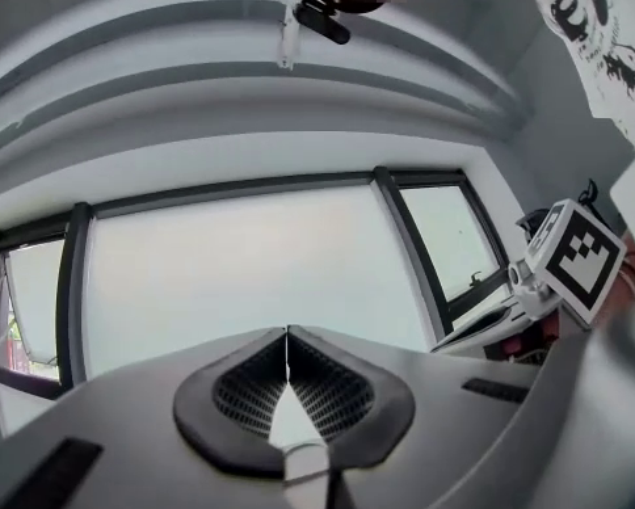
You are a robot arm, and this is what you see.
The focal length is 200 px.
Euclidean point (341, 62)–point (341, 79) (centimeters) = 11.0
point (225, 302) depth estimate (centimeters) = 75.3
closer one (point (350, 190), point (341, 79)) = point (341, 79)
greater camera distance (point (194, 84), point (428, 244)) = point (428, 244)
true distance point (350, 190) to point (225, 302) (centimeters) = 89.8
